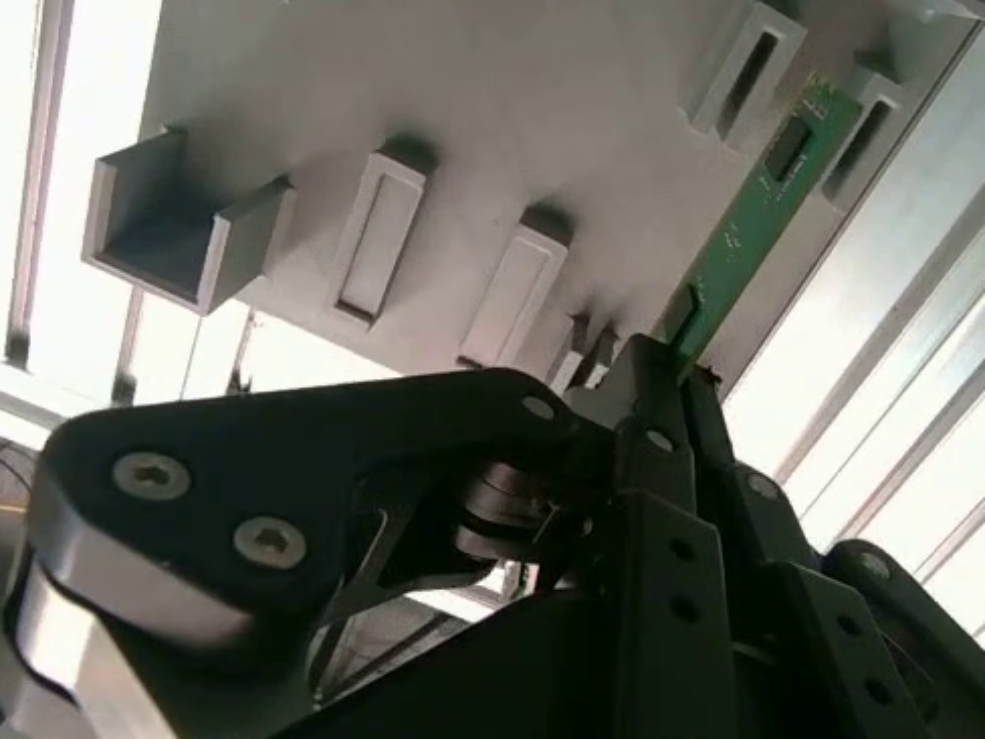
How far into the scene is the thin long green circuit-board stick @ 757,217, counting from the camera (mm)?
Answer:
161 millimeters from the camera.
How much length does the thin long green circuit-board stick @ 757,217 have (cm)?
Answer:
5.8 centimeters or so.
